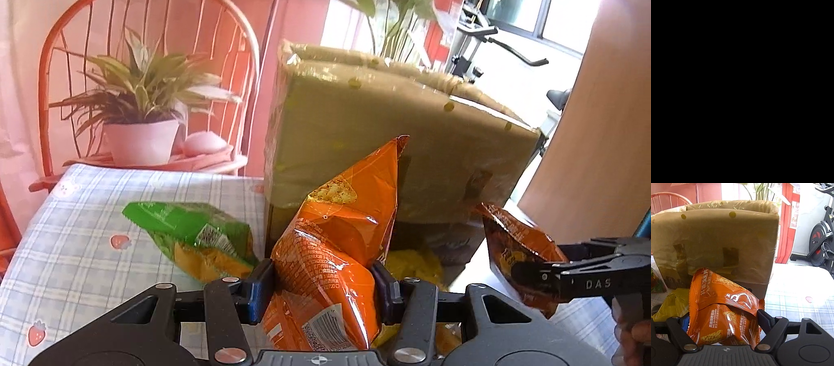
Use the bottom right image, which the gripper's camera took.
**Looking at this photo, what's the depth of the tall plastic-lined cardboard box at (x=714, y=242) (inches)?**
About 8.1 in from the camera.

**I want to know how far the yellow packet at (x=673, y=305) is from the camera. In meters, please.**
It's about 0.212 m away.

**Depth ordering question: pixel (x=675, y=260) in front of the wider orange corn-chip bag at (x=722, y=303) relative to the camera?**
Nope.

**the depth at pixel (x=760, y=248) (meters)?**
I'd estimate 0.196 m.

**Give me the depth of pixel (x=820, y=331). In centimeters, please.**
Roughly 6.7 cm.

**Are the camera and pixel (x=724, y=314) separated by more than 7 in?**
Nope.

